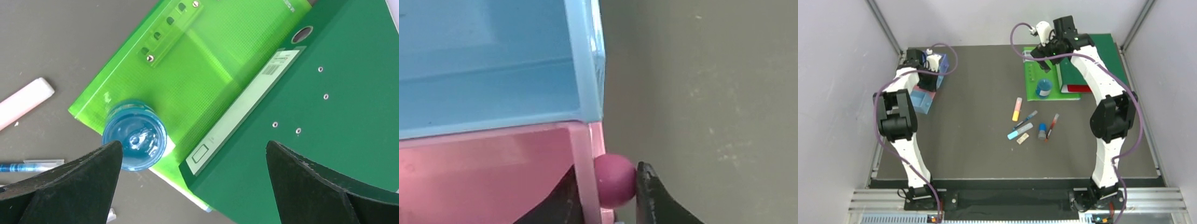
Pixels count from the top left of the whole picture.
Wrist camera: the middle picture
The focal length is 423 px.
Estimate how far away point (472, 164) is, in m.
0.171
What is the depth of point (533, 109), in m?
0.115
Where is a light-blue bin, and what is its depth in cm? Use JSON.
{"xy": [411, 3], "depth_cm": 16.2}
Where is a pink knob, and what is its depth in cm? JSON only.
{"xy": [615, 181], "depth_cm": 12.5}
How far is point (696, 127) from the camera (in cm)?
17.3
